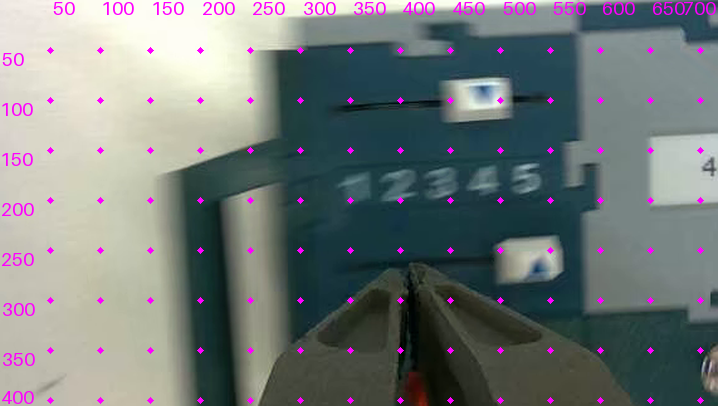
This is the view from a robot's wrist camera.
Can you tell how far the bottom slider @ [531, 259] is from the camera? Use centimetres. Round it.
approximately 19 cm
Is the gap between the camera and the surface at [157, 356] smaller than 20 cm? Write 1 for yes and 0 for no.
0
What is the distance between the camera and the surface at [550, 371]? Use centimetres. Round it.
approximately 8 cm
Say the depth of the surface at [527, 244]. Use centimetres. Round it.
approximately 19 cm
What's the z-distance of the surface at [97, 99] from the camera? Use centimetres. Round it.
approximately 28 cm
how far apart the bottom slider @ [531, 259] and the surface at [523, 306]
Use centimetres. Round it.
approximately 2 cm
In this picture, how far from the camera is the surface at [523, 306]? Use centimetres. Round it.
approximately 19 cm
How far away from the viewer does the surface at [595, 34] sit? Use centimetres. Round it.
approximately 19 cm
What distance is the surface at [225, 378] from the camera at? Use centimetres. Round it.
approximately 20 cm
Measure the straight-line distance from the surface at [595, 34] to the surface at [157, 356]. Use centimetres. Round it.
approximately 26 cm
